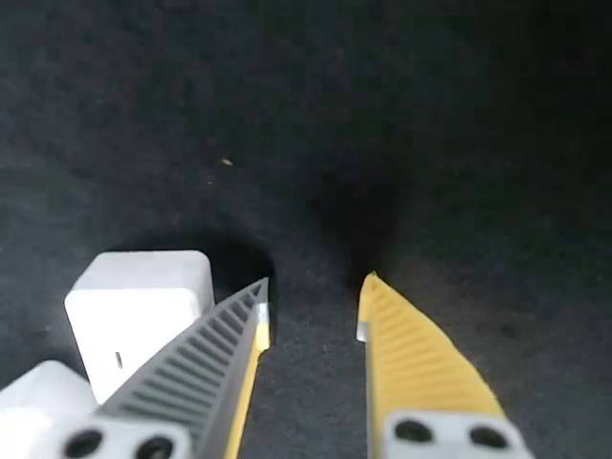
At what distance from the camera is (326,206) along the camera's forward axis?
5.24 inches

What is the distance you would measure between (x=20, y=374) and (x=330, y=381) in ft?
0.393

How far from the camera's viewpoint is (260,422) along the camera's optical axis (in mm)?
172

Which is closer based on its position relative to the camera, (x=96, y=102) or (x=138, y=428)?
(x=138, y=428)

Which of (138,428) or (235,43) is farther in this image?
(235,43)

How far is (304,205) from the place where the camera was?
0.133 meters

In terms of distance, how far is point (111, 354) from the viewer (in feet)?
0.453

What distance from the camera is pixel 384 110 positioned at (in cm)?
12.1

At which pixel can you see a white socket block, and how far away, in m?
[144,301], 0.130 m

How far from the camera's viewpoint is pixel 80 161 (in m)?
0.131

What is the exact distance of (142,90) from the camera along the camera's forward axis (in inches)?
4.79

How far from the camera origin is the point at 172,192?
5.28 inches

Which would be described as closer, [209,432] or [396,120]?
[209,432]

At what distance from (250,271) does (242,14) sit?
76 millimetres

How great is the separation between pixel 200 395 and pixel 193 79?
8.2 centimetres

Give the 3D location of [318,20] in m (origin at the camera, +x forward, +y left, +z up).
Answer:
(0.112, -0.004, 0.055)

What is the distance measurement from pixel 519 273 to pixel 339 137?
7.4 centimetres

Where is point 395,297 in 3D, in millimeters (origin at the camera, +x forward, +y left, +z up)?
(120, -25, -18)
